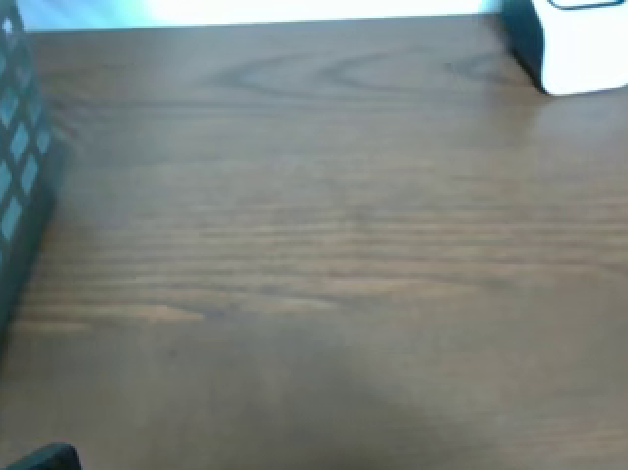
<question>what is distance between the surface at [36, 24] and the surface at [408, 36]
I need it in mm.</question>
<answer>339</answer>
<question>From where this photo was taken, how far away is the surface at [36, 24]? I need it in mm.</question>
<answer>618</answer>
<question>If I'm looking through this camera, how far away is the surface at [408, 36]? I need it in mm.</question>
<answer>587</answer>
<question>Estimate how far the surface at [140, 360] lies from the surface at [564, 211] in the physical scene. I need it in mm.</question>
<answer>276</answer>
